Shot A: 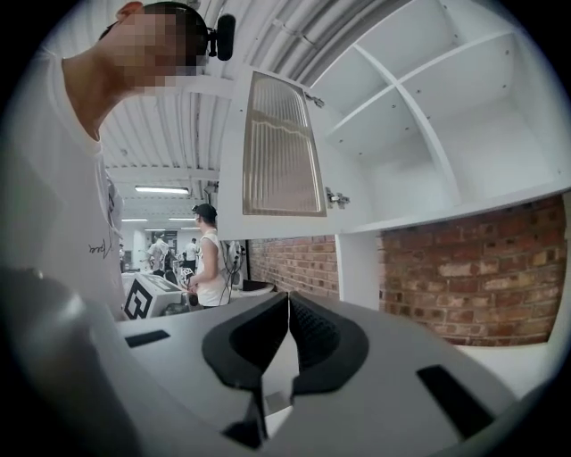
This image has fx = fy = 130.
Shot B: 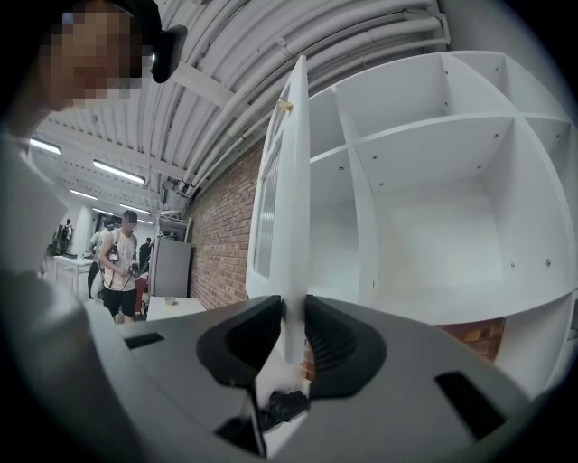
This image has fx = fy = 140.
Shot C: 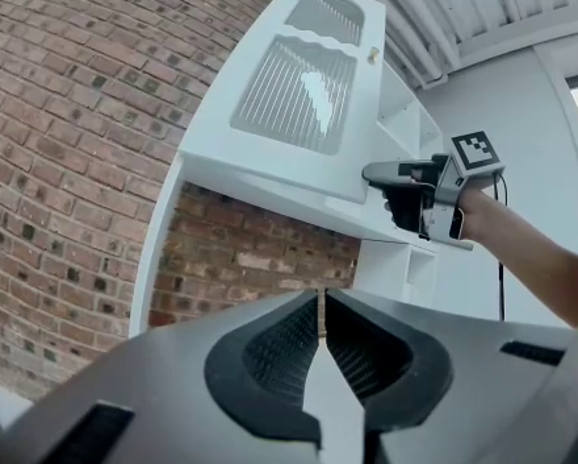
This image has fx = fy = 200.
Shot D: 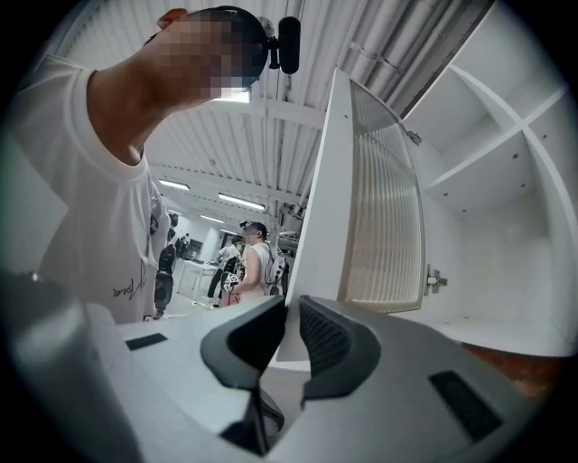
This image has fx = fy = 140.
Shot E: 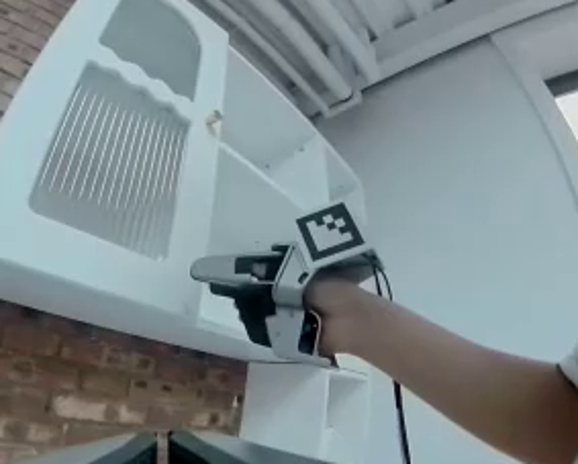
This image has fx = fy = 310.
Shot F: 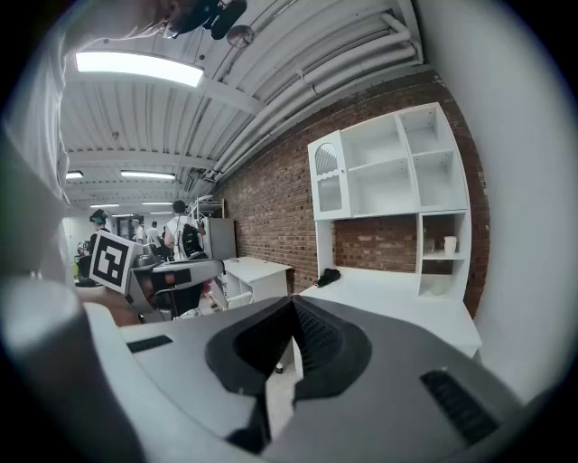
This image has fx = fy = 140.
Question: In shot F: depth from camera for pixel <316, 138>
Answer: 1.35 meters

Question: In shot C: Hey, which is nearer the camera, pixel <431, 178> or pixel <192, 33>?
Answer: Pixel <431, 178>

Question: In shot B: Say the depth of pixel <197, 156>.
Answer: 1.41 meters

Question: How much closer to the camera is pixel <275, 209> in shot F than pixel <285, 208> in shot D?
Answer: 1.75 meters

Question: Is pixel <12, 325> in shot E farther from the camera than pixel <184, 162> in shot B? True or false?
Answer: False

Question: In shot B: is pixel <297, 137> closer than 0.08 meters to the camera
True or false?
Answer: False

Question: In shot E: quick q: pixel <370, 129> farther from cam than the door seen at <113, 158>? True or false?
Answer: True

